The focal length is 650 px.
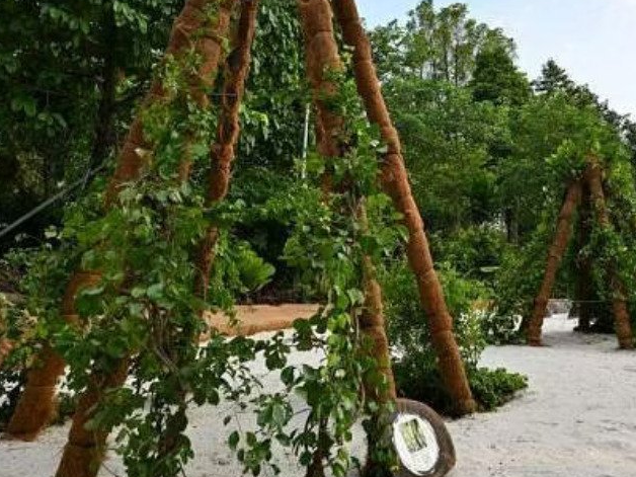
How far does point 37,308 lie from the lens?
127 inches

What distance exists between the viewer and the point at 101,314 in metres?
2.38

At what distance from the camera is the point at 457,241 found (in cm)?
1556

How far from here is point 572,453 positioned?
3263 millimetres

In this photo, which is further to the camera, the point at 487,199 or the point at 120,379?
the point at 487,199

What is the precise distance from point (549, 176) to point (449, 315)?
452cm

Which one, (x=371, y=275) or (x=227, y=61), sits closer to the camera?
(x=371, y=275)

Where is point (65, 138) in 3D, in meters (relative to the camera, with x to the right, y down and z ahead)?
(-3.58, -1.49, 9.90)

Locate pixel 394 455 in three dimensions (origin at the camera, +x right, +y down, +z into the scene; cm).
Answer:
(32, 85, 266)

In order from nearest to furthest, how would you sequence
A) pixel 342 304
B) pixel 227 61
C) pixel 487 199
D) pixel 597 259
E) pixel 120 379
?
pixel 342 304 < pixel 120 379 < pixel 227 61 < pixel 597 259 < pixel 487 199

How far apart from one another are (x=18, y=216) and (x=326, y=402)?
9348 millimetres

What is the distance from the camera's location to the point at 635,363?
19.6ft

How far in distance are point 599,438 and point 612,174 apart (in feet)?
14.9

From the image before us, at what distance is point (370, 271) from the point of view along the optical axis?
2.70m

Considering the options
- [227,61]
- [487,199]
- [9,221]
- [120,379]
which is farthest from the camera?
[487,199]

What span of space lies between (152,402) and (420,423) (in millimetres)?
1245

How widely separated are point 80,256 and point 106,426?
91 centimetres

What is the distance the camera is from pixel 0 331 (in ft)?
12.1

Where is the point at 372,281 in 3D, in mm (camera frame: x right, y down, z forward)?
(238, 175, 2772)

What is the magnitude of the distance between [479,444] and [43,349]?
228 cm

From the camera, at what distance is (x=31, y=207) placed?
34.7ft

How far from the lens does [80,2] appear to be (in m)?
6.86

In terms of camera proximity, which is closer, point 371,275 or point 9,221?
point 371,275
